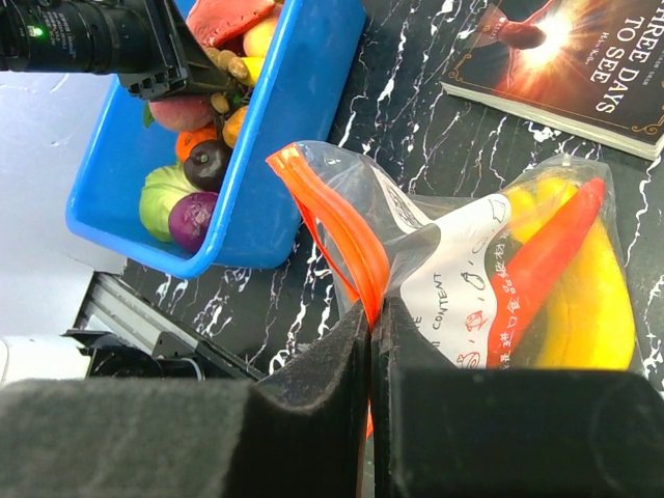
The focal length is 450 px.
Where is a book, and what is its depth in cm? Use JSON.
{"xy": [592, 66], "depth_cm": 37.2}
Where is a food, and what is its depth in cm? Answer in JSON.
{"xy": [193, 210], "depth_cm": 49.7}
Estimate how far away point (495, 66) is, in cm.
41.7
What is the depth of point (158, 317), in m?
0.62
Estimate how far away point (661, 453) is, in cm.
3.0
